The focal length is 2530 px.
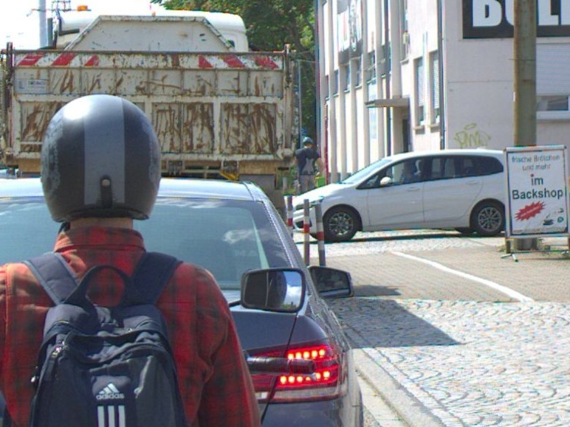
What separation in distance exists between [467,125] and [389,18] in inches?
731

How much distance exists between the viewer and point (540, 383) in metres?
16.9

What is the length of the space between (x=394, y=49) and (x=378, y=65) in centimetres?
518

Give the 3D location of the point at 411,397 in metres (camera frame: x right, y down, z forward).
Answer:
(0.81, 1.17, 16.29)

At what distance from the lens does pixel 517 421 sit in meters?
14.6

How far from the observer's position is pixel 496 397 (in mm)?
15869

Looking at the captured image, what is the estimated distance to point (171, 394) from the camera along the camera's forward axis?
460 cm

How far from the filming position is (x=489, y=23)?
4973cm

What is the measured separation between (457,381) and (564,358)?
70.5 inches

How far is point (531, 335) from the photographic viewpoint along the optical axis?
21074 millimetres

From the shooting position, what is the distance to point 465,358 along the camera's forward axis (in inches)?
754

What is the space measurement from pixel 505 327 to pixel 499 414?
7.08 metres

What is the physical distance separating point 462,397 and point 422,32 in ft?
144

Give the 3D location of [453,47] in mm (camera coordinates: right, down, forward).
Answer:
(3480, -3410, 52333)

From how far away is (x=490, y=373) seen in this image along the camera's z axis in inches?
693

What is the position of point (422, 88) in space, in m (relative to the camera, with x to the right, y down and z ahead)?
(3.24, -2.91, 59.62)

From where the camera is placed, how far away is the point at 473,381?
1715 cm
